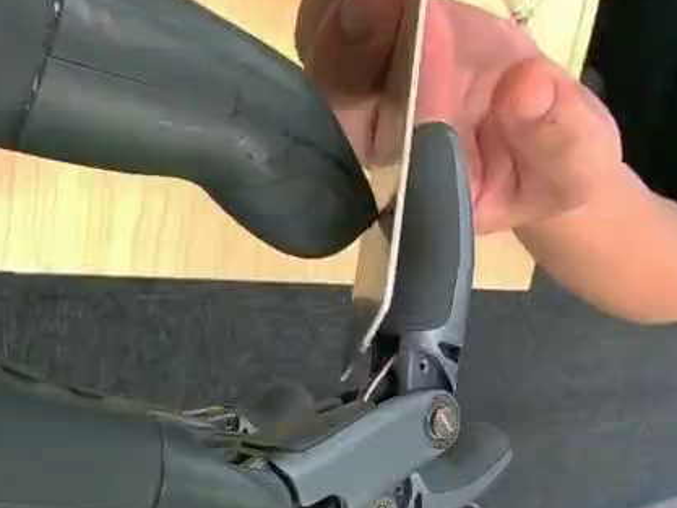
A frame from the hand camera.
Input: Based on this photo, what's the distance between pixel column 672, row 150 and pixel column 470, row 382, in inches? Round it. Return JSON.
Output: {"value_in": 43}
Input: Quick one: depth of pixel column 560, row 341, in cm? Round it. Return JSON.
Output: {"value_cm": 198}
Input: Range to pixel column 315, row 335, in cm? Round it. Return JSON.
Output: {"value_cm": 146}
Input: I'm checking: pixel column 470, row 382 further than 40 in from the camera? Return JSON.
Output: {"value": true}
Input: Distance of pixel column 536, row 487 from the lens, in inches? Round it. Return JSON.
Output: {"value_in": 83}
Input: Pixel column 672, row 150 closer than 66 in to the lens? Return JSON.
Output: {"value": true}
